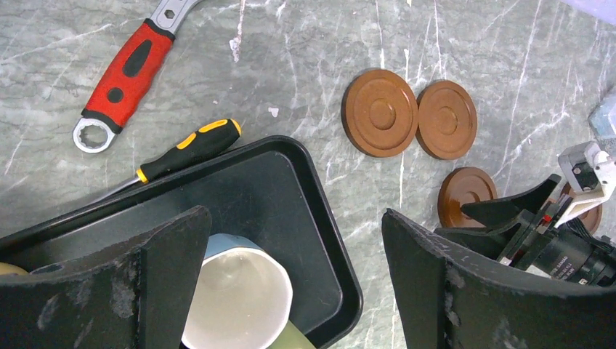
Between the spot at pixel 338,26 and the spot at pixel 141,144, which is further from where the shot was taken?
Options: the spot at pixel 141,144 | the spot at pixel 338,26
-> the spot at pixel 338,26
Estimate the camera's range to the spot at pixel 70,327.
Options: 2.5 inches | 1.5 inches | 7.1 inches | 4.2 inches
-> 2.5 inches
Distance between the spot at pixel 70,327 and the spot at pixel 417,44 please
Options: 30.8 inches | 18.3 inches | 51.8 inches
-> 18.3 inches
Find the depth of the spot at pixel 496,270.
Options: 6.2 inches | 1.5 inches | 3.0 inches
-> 3.0 inches
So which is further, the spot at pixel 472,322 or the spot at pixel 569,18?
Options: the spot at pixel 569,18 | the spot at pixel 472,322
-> the spot at pixel 569,18
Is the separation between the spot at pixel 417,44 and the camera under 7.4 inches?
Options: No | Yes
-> No
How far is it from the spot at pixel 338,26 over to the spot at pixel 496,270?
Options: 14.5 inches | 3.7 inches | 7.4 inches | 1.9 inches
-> 14.5 inches
